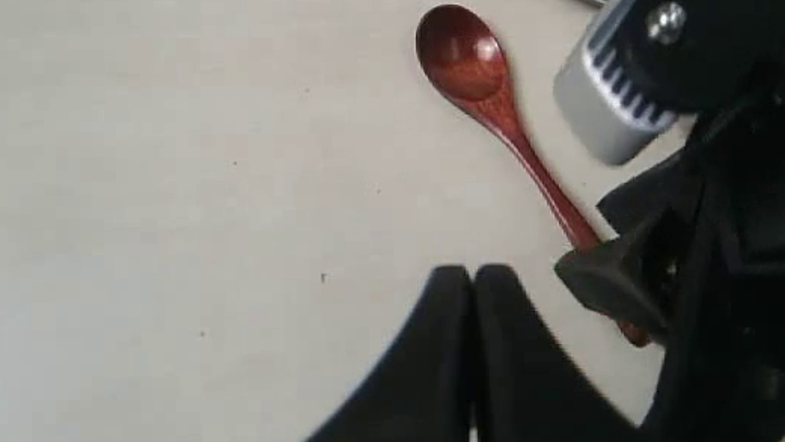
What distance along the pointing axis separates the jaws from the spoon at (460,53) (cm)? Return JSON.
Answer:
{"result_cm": 24.6}
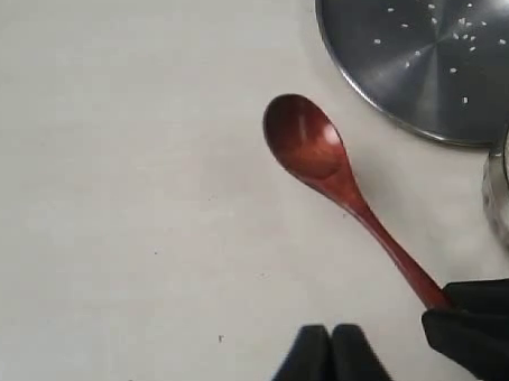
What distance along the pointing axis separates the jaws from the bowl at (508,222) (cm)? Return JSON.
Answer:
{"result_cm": 20.0}
